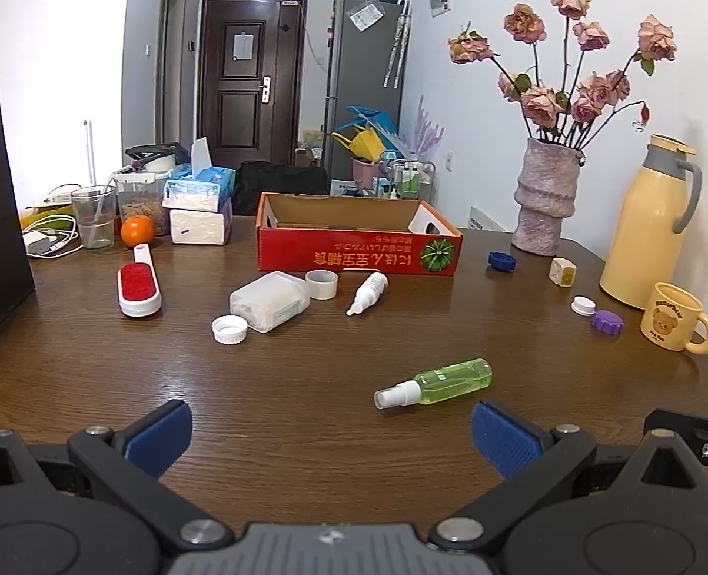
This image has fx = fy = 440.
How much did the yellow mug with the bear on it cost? Can't tell from the photo.
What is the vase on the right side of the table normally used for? It is used to hold and display flowers.
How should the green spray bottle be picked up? Grip its body gently, avoiding the nozzle.
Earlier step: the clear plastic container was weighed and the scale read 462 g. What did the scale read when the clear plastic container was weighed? The scale read 462 g.
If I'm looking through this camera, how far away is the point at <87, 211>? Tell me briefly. Around 67.0 centimetres.
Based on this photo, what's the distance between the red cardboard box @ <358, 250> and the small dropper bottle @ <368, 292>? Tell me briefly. approx 11.8 centimetres
